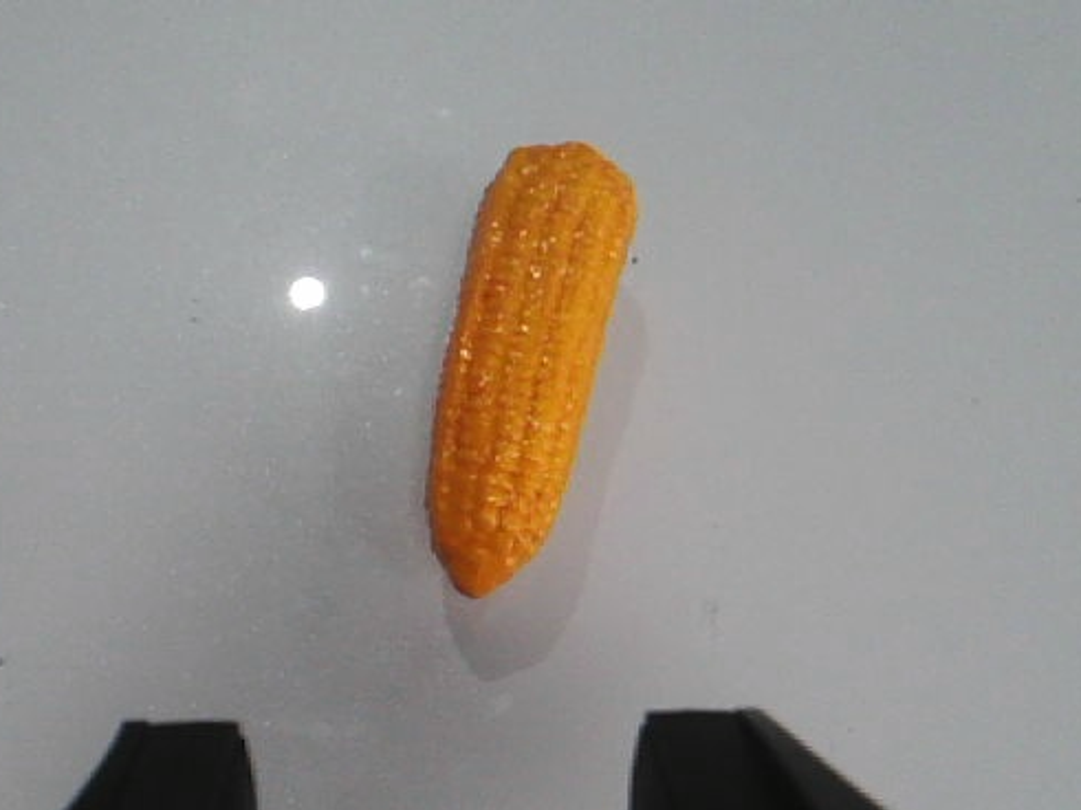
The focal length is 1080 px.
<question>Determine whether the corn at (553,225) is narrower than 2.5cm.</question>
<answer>Nope</answer>
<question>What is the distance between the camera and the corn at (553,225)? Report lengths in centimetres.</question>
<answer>30.3</answer>
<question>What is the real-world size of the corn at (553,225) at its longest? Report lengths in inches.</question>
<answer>5.3</answer>
